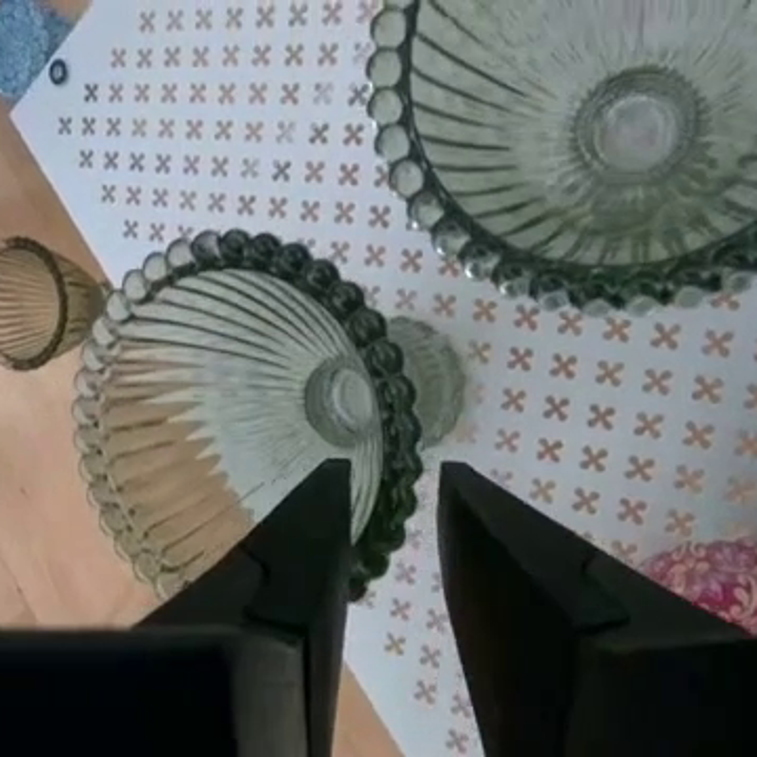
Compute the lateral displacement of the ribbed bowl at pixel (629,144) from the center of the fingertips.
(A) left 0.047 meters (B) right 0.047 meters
B
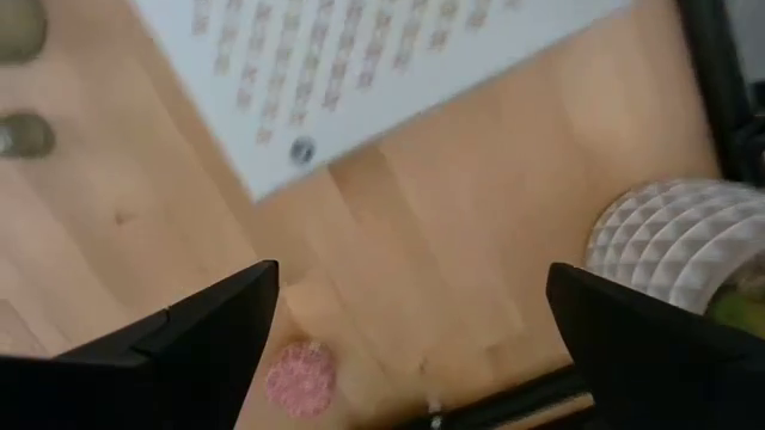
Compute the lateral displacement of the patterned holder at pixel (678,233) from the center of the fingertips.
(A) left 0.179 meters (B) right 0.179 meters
B
